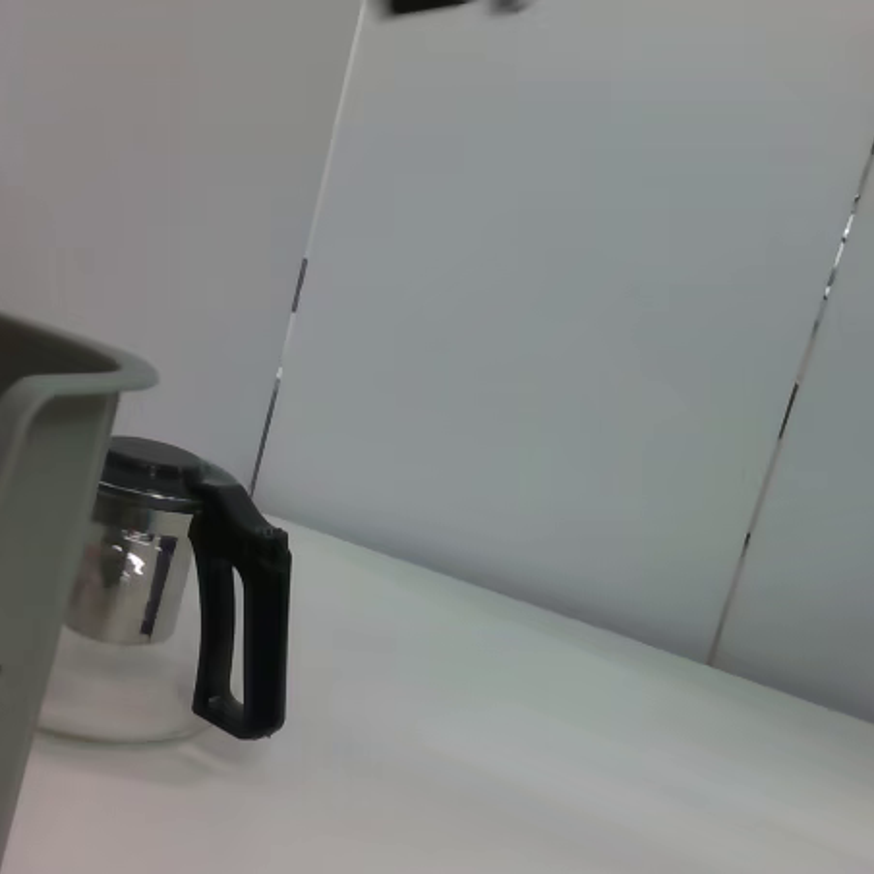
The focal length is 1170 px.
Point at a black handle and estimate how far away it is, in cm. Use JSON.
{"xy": [233, 536], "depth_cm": 49.1}
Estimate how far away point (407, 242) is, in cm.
89.2
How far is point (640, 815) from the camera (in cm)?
58.4
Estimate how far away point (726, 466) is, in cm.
87.4
